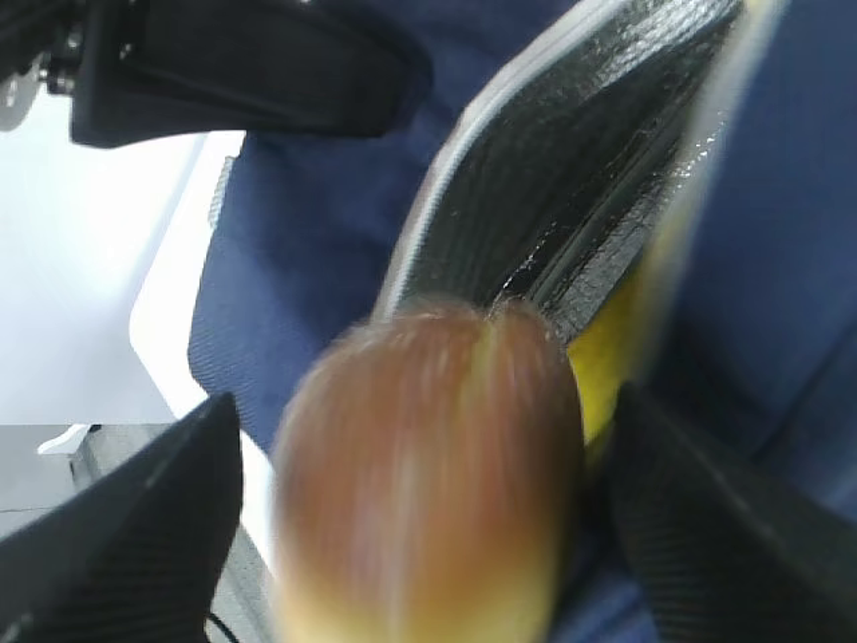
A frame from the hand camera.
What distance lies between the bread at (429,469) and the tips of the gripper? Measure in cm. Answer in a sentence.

From the fingertips, the distance to the bread at (429,469) comes to 2.1 centimetres.

